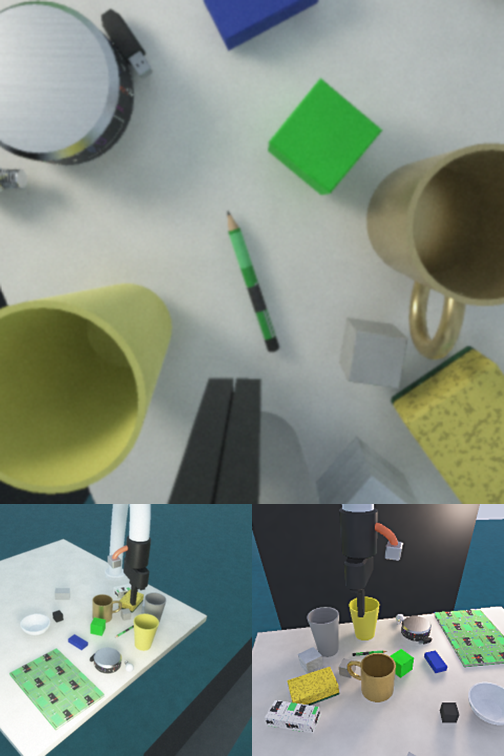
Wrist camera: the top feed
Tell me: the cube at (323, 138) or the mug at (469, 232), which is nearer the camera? The cube
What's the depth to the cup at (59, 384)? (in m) 0.234 meters
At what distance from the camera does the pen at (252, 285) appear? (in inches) 10.3 inches
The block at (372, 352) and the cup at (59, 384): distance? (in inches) 6.8 inches
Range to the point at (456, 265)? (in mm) 260 millimeters
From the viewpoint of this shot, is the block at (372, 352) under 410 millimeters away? Yes
